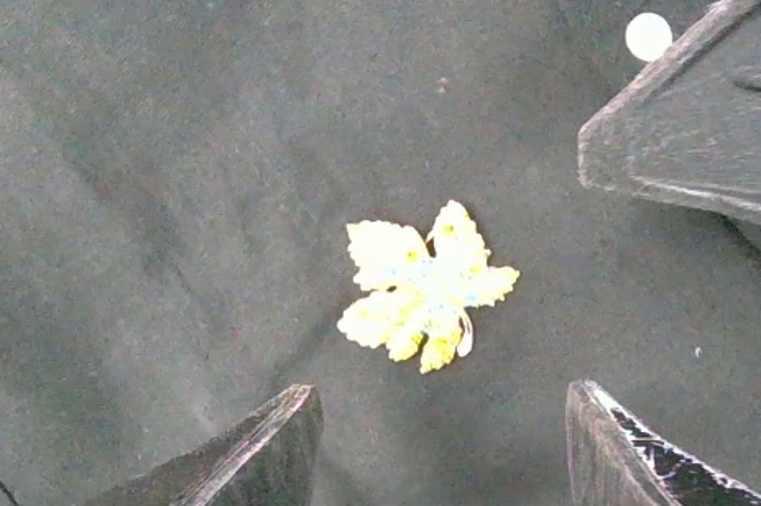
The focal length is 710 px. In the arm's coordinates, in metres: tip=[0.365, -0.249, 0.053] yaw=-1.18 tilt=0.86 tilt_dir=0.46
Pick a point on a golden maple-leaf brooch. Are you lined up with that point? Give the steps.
Golden maple-leaf brooch: pixel (424, 286)
Where the gripper would land if it went straight down: (455, 383)
Offset right in the picture ≈ -0.008 m
Offset up in the picture ≈ 0.024 m
Picture right, in the arm's axes = (cos(yaw), sin(yaw)) = (cos(-1.18), sin(-1.18)) = (0.381, -0.925)
Picture up, in the arm's axes = (-sin(yaw), cos(yaw)) = (0.925, 0.381)
Move = offset right × picture right + offset up × picture up = -0.008 × (0.381, -0.925) + 0.024 × (0.925, 0.381) = (0.019, 0.017) m
New position = tip + move = (0.365, -0.249) + (0.019, 0.017) = (0.384, -0.232) m
Distance to move = √(0.019² + 0.017²) = 0.025 m
Lined up (within 0.02 m)? 0.025 ≥ 0.02, so no
